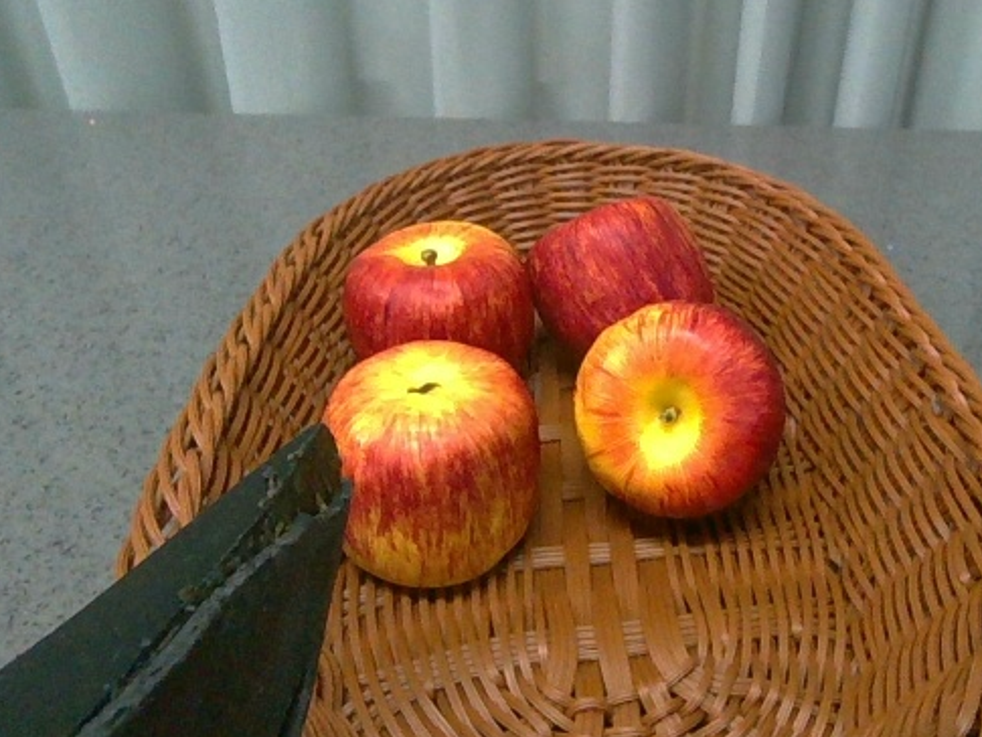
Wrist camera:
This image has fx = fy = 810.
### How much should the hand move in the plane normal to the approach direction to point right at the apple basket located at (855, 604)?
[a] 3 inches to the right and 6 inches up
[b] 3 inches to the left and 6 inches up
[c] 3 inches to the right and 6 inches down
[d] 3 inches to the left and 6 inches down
[c] 3 inches to the right and 6 inches down

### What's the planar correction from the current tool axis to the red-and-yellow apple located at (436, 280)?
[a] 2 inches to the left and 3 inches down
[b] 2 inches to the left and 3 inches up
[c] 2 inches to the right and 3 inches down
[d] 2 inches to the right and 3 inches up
[a] 2 inches to the left and 3 inches down

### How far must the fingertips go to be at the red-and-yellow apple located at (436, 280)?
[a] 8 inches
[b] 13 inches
[a] 8 inches

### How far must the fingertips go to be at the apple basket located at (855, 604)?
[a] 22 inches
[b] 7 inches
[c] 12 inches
[b] 7 inches

